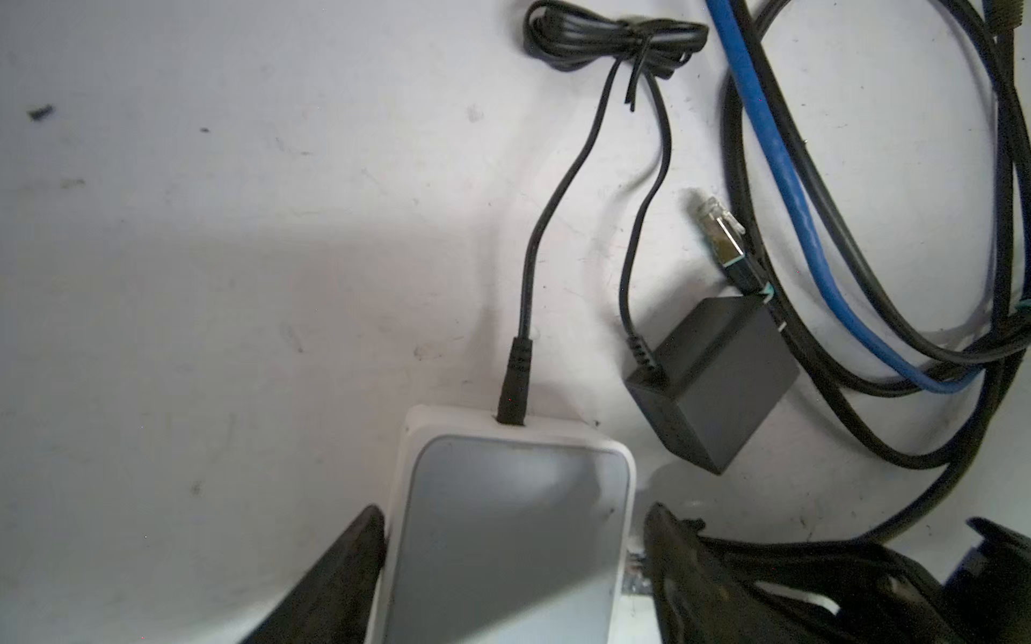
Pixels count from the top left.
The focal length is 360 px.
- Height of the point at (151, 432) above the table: 0 centimetres.
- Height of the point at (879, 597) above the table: 4 centimetres.
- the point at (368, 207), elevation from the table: 0 centimetres.
